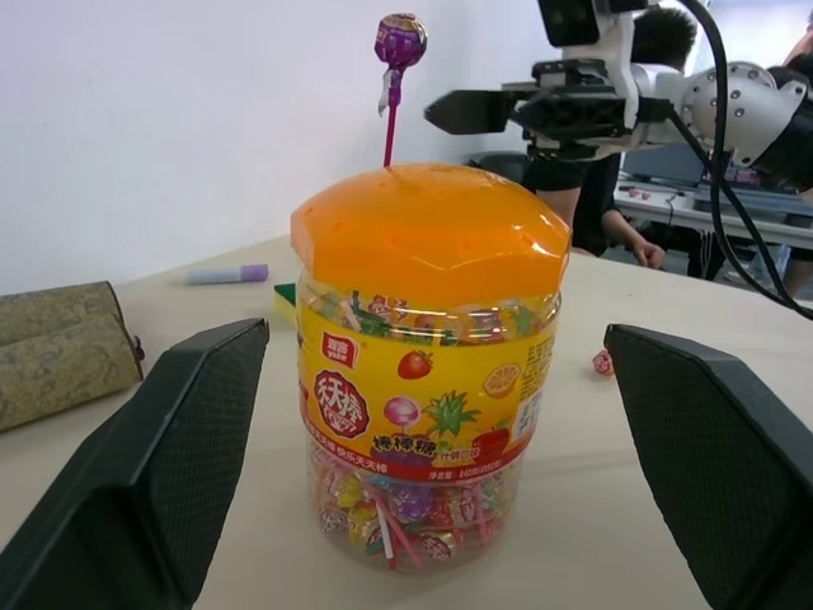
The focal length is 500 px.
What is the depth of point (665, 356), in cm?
8.3
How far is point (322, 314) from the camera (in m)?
0.197
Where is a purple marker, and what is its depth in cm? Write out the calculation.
Location: (228, 272)
Endpoints: (184, 276), (268, 273)
Size in pixels = √((268 − 184)² + (276 − 273)²) = 84 px
Actual size ≈ 9.4 cm
Distance = focal length × actual size / size in pixels = 500 × 9.4 / 84 = 56.0 cm
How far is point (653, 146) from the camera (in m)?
0.341
